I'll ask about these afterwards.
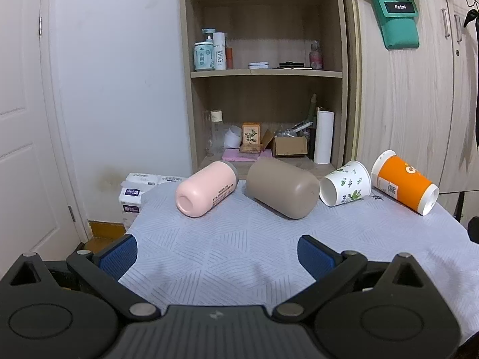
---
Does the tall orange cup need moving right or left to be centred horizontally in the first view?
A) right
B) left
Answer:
B
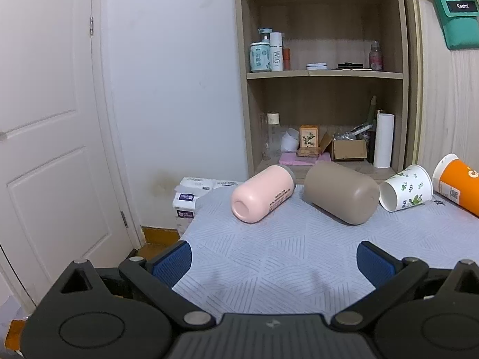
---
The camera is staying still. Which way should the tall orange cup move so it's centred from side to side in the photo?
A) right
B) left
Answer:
B
